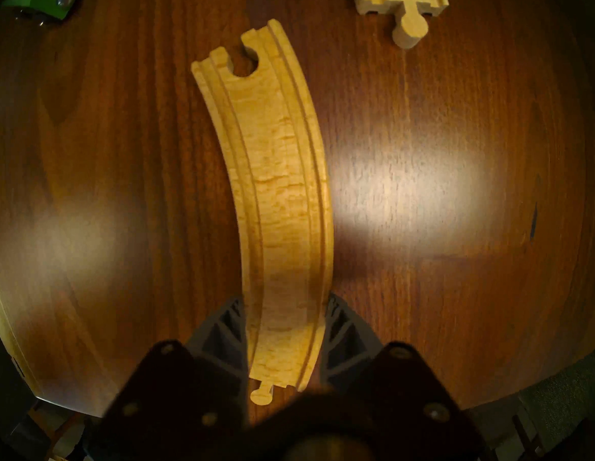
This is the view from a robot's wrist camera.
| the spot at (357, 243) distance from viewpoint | 12.1cm |
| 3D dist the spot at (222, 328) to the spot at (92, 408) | 18.7cm |
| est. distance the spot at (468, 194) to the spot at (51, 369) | 31.0cm |
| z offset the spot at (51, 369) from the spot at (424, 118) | 3.8cm |
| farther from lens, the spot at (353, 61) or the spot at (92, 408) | the spot at (92, 408) |
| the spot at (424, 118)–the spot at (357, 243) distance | 6.4cm |
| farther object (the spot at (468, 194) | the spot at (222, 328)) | the spot at (468, 194) |
